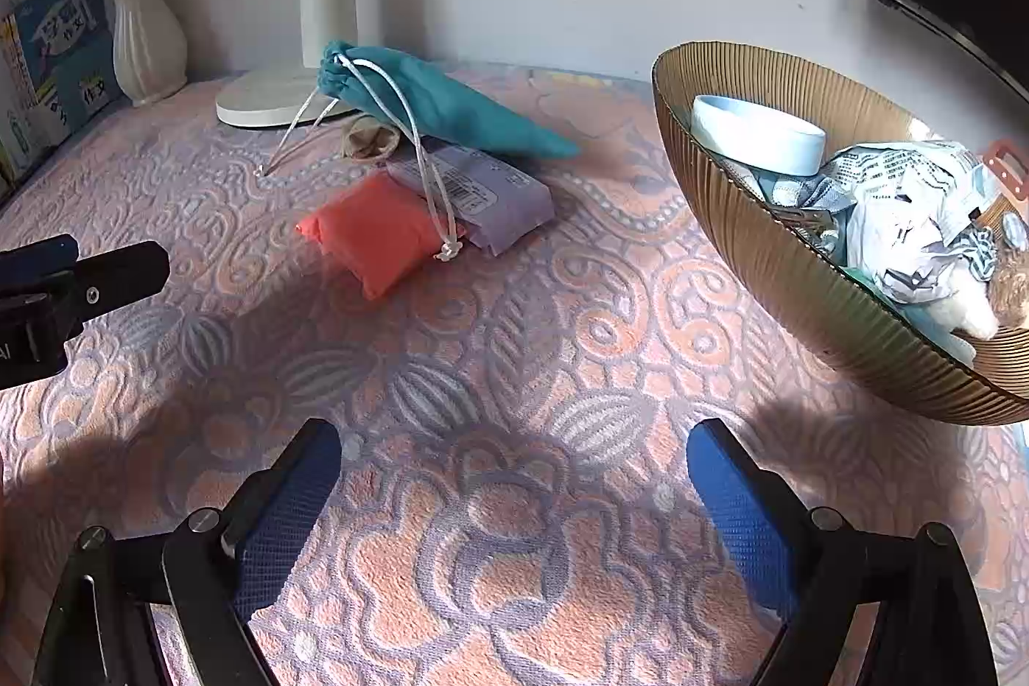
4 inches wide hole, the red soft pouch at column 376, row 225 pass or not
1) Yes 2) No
1) Yes
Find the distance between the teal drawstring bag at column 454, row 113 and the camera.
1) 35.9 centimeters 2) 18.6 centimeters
2) 18.6 centimeters
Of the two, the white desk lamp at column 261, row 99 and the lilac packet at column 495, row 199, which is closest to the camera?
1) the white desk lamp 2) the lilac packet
2) the lilac packet
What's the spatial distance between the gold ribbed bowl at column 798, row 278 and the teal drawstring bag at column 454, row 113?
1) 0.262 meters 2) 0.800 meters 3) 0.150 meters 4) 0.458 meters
3) 0.150 meters
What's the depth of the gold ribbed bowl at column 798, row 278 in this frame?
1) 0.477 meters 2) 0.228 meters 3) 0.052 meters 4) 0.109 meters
4) 0.109 meters
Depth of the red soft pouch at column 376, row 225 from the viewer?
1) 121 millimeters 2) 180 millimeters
2) 180 millimeters
